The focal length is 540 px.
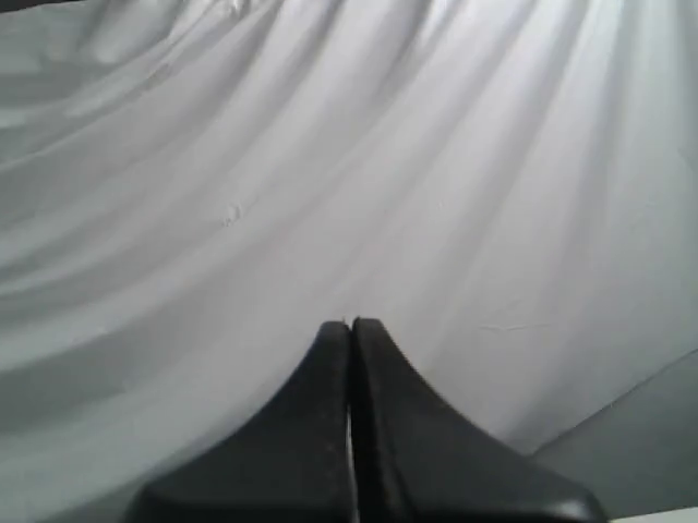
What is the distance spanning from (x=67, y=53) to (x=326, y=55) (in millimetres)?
405

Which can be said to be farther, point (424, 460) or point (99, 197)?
point (99, 197)

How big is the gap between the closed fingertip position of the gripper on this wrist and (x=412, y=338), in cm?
78.1

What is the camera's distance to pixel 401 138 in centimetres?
90.7

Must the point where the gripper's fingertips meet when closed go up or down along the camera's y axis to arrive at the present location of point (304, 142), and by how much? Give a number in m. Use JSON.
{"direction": "up", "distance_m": 0.189}

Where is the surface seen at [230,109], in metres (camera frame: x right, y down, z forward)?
(-0.187, -0.206, 0.866)

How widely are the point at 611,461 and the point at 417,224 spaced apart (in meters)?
0.48

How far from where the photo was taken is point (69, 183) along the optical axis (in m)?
0.84

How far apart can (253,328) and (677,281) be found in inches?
26.00

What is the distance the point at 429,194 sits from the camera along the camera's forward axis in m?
0.90

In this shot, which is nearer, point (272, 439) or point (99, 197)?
point (272, 439)

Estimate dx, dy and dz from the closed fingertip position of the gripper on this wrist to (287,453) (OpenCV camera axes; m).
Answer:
(-0.009, -0.006, -0.055)

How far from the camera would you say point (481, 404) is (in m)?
0.87

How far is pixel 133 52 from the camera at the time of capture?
33.92 inches

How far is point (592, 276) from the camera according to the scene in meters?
0.84

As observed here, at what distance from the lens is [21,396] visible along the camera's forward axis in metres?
0.84

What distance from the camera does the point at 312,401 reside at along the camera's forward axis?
80mm

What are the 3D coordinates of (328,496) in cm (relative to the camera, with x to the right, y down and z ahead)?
(-0.2, 2.6, 5.3)

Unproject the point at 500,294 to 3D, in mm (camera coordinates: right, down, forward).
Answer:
(247, 93, 870)

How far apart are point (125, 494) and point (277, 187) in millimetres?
550

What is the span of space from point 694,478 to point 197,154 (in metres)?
0.93

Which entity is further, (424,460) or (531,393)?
(531,393)

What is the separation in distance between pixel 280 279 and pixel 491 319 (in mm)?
348

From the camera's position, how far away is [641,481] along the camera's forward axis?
2.780ft

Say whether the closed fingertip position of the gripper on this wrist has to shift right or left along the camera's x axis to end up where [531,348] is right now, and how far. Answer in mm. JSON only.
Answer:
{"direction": "right", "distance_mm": 292}
